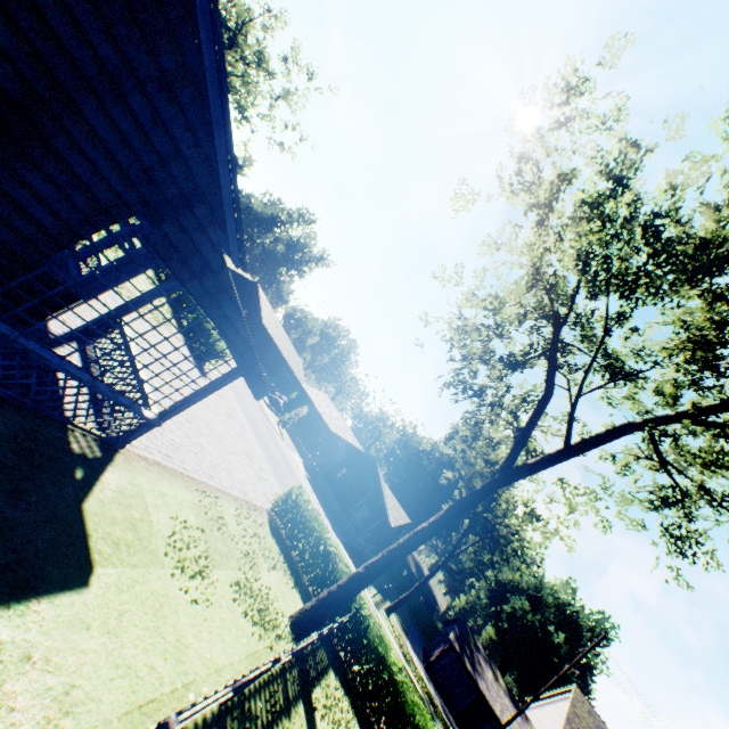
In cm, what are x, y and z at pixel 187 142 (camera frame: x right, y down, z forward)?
(-240, -300, 494)

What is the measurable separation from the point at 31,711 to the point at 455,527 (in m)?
69.9

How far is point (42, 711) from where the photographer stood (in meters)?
4.02

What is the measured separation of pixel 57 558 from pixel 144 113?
6.20 m

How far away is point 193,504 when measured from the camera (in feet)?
33.4

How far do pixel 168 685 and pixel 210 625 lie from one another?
1.95m

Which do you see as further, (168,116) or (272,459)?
(272,459)

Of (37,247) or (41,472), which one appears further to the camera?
(41,472)

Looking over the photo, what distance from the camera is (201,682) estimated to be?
21.3 feet

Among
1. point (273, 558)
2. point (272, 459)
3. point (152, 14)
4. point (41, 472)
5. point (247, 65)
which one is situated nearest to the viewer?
point (152, 14)

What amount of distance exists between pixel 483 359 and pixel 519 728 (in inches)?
1444

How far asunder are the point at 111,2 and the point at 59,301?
12.6ft

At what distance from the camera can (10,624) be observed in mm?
4219

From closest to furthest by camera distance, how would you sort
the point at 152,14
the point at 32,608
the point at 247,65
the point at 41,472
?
the point at 152,14 < the point at 32,608 < the point at 41,472 < the point at 247,65

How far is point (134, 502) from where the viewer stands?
7758 millimetres

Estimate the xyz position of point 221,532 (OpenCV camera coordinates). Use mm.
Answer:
(-4244, 4987, 10820)

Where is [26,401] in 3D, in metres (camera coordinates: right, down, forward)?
(-5.92, 0.65, 6.39)

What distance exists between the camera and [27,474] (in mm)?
5656

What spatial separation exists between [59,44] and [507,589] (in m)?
82.4

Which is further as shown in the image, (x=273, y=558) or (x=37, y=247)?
(x=273, y=558)

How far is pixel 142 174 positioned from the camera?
4918 millimetres

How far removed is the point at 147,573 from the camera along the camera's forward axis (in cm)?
684

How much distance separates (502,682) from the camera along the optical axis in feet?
118
